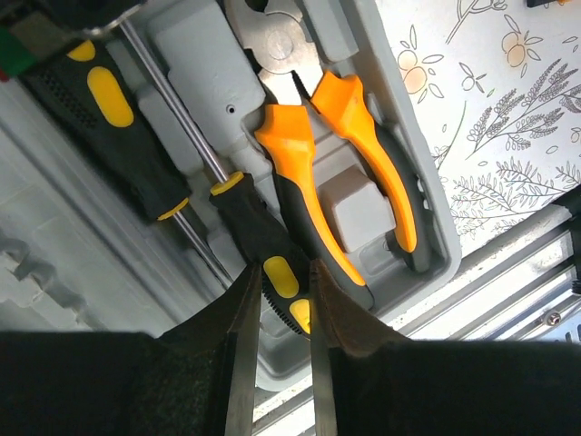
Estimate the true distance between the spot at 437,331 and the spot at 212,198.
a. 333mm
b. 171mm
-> b
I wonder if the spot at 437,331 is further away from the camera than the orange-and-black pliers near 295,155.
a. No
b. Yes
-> b
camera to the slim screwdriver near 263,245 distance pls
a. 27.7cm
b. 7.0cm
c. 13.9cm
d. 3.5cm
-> c
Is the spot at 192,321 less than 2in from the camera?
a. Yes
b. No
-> b
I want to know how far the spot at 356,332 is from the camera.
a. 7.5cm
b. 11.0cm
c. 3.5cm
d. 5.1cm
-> a
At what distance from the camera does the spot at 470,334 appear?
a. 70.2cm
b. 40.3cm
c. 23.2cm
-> c
